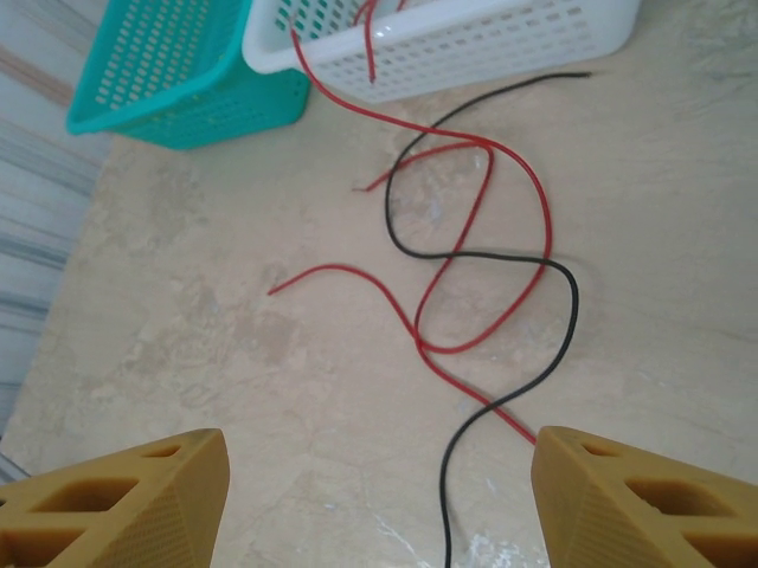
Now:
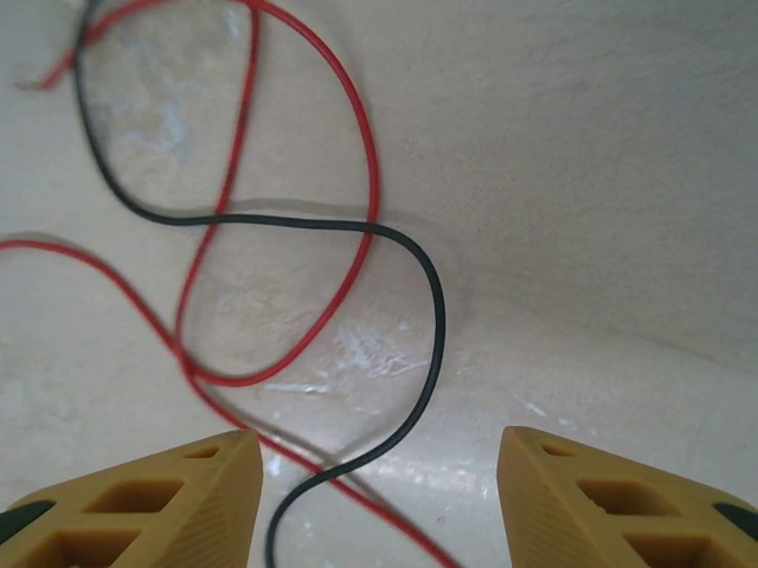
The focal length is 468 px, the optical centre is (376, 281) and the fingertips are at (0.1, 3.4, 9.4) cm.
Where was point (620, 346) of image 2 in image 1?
[701, 336]
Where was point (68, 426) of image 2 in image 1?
[329, 377]
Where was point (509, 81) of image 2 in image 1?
[633, 190]
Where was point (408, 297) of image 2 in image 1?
[563, 304]
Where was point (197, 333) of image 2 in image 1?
[426, 322]
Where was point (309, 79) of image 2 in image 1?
[517, 189]
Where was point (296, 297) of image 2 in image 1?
[492, 302]
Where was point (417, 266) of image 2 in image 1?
[567, 284]
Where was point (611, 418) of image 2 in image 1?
[694, 382]
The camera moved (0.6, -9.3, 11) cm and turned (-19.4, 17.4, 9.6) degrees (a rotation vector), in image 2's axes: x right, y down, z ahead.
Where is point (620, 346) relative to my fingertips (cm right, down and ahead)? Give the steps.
Match in image 1: (701, 336)
Lens distortion: small
Corrected for the turn = (701, 336) rotated by (19.4, -17.4, -9.6) degrees = (520, 140)
Shift in y = 140 - 346 = -206 px
Pixels from centre = 140 - 281 = -141 px
Depth = (focal length × move down - pixels from centre × move ahead) / shift = (468 × (-9.3) - (-141) × 11) / (-206) = (-4352.4 - (-1551)) / (-206) = -2801.4 / (-206) = 13.6 cm
Right of the camera = (x - centre x) × depth / focal length = (620 - 376) × 13.6 / 468 = 7.1 cm
Down from the camera = (y - centre y) × depth / focal length = (346 - 281) × 13.6 / 468 = 1.9 cm
Offset = (right, down, depth) - fingertips = (7.1, 1.9, 13.6) - (0.1, 3.4, 9.4) = (7.0, -1.5, 4.2) cm
If I closed now, would that point be between the fingertips? no
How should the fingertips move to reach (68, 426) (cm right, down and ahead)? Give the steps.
Match in image 1: (329, 377)
Lens distortion: small
Corrected for the turn = (329, 377) rotated by (19.4, -17.4, -9.6) degrees = (182, 237)
Shift in y = 237 - 426 = -189 px
Pixels from centre = 237 - 281 = -44 px
Depth = (focal length × move down - pixels from centre × move ahead) / shift = (468 × (-9.3) - (-44) × 11) / (-189) = (-4352.4 - (-484)) / (-189) = -3868.4 / (-189) = 20.5 cm
Right of the camera ≈ -13.7 cm
Down from the camera ≈ 6.5 cm
Offset = (right, down, depth) - fingertips = (-13.7, 6.5, 20.5) - (0.1, 3.4, 9.4) = (-13.8, 3.1, 11.1) cm
If I closed now, would that point be between the fingertips? no
